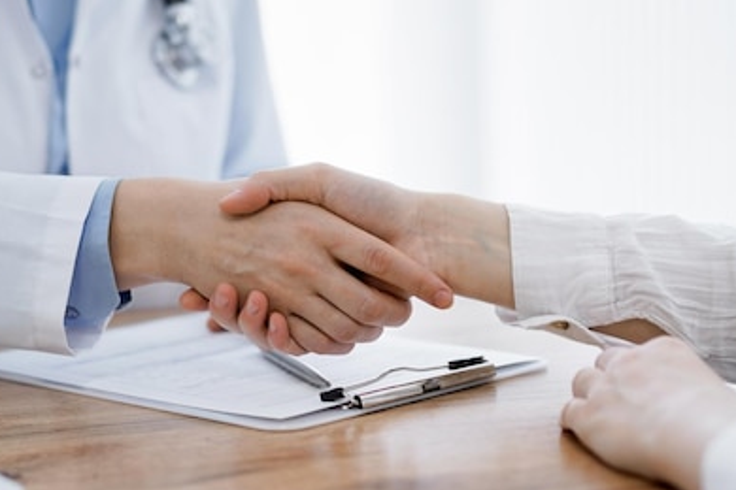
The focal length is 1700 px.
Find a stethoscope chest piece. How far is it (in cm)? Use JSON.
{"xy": [184, 46], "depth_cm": 138.6}
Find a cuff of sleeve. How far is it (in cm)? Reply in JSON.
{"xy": [93, 276], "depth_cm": 105.3}
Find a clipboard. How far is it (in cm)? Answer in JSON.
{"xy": [246, 375], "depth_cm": 102.5}
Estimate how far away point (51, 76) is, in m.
1.328
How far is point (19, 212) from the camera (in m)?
1.041
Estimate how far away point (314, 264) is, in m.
1.062
